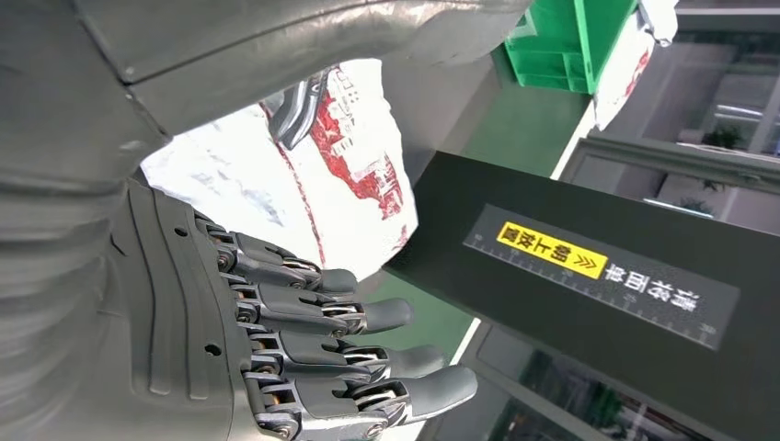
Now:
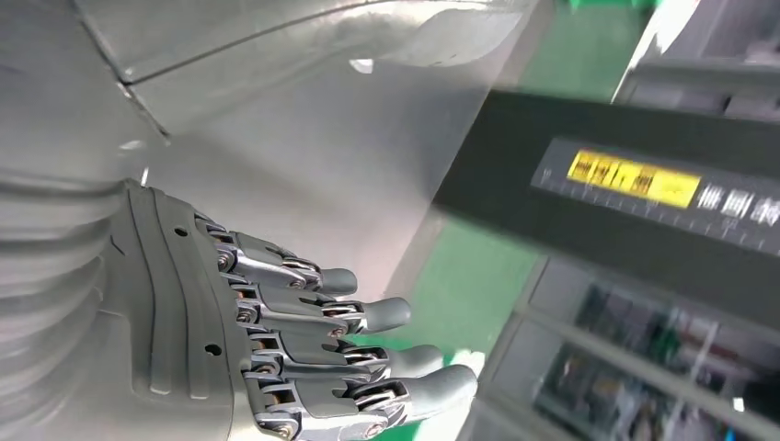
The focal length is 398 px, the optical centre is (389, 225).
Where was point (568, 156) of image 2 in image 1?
[499, 222]
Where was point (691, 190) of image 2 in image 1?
[601, 264]
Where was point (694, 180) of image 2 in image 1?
[604, 255]
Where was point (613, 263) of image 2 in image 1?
[531, 327]
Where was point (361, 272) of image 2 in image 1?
hidden
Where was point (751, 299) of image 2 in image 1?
[646, 369]
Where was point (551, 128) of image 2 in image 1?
[486, 193]
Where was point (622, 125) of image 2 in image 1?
[547, 197]
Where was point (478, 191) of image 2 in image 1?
[416, 246]
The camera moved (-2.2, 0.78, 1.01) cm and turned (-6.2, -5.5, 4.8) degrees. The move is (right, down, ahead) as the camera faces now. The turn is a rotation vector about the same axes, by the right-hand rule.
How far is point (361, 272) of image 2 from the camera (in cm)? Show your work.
Match in image 1: hidden, so can't triangulate
Depth ~ 37.7 cm
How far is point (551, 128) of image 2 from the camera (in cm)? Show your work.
Match in image 1: (486, 193)
Lens distortion: small
Without the rotation = (486, 193) rotated by (6.2, 5.5, -4.8) degrees = (524, 137)
Shift in x = 524 - 551 = -27 px
Pixels from centre = 524 - 389 = 135 px
Depth = (focal length * move right - pixels from centre * move ahead) / shift = (398 * (-2.2) - 135 * 1.01) / (-27) = (-875.6 - 136.35) / (-27) = -1011.95 / (-27) = 37.5 cm
